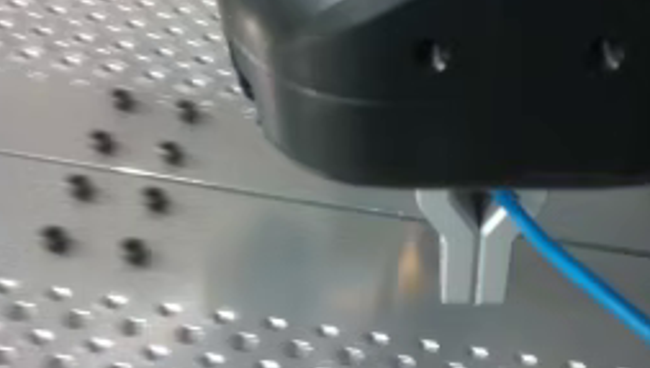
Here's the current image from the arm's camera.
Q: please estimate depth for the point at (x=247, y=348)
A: around 294 millimeters
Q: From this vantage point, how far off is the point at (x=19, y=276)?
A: around 310 millimeters
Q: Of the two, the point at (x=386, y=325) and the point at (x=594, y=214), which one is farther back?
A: the point at (x=594, y=214)
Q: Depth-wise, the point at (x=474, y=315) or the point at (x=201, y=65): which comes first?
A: the point at (x=474, y=315)
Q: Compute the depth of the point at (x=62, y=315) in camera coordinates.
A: around 299 millimeters
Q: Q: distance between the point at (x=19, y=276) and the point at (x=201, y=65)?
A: around 153 millimeters
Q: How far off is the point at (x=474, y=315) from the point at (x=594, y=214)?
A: around 94 millimeters
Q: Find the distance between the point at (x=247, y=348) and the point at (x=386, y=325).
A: around 55 millimeters
